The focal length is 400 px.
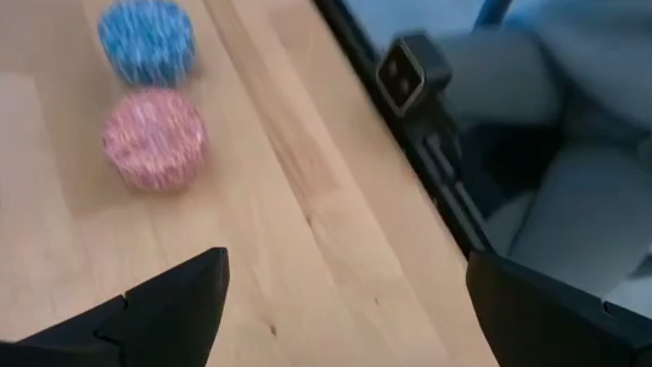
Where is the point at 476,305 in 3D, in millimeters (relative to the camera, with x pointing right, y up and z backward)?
(39, -32, -102)

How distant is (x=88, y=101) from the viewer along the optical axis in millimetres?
286

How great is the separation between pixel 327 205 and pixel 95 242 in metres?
0.16

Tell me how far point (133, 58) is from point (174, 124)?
0.06 m

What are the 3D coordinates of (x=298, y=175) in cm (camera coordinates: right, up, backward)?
(-2.1, 0.6, -29.4)

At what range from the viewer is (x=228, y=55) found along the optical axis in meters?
0.33

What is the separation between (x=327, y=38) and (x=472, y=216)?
201 millimetres

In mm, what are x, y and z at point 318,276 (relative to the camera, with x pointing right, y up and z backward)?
(-5, -63, -263)

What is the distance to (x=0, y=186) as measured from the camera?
0.25 m

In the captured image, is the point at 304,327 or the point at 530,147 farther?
the point at 530,147

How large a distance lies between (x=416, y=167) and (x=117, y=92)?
0.786 feet

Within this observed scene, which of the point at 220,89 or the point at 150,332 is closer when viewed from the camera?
the point at 150,332

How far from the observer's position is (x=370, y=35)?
371 millimetres

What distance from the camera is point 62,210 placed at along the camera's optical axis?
0.814 ft

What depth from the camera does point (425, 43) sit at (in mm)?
300

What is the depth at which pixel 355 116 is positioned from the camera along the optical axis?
0.33 meters

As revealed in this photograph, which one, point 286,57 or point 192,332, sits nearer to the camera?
point 192,332

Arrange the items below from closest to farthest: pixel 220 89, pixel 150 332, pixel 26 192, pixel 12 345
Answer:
pixel 12 345
pixel 150 332
pixel 26 192
pixel 220 89

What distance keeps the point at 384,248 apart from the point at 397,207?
0.04 metres

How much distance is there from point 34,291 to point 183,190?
4.17 inches

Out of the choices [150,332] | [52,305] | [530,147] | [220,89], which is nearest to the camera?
[150,332]

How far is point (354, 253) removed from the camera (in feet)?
0.90

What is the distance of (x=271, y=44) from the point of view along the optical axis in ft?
1.13
